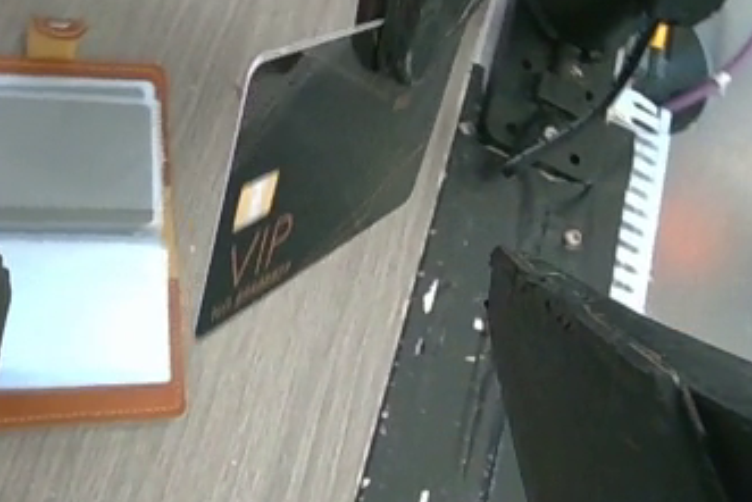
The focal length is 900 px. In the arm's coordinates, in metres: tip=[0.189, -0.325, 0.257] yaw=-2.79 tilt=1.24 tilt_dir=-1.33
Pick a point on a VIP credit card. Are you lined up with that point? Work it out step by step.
VIP credit card: pixel (335, 135)
Where the gripper would land if it went straight down: (233, 266)
Gap right in the image ≈ 0.020 m
Gap up in the image ≈ 0.027 m
Image right, in the arm's axes = (cos(yaw), sin(yaw)) = (cos(-2.79), sin(-2.79)) = (-0.939, -0.344)
Image up, in the arm's axes = (-sin(yaw), cos(yaw)) = (0.344, -0.939)
Move = gap right · image right + gap up · image up = 0.020 · (-0.939, -0.344) + 0.027 · (0.344, -0.939) = (-0.009, -0.032) m
New position = tip + move = (0.189, -0.325) + (-0.009, -0.032) = (0.180, -0.357) m
Distance to move = √((-0.009)² + (-0.032)²) = 0.033 m
Lined up (within 0.02 m)? 0.033 ≥ 0.02, so no
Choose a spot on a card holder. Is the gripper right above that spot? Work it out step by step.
Card holder: pixel (46, 139)
Where the gripper would land if it went straight down: (233, 266)
Gap right in the image ≈ -0.019 m
Gap up in the image ≈ 0.101 m
Image right, in the arm's axes = (cos(yaw), sin(yaw)) = (cos(-2.79), sin(-2.79)) = (-0.939, -0.344)
Image up, in the arm's axes = (-sin(yaw), cos(yaw)) = (0.344, -0.939)
Move = gap right · image right + gap up · image up = -0.019 · (-0.939, -0.344) + 0.101 · (0.344, -0.939) = (0.053, -0.088) m
New position = tip + move = (0.189, -0.325) + (0.053, -0.088) = (0.242, -0.413) m
Distance to move = √(0.053² + (-0.088)²) = 0.103 m
Lined up (within 0.02 m)? 0.103 ≥ 0.02, so no
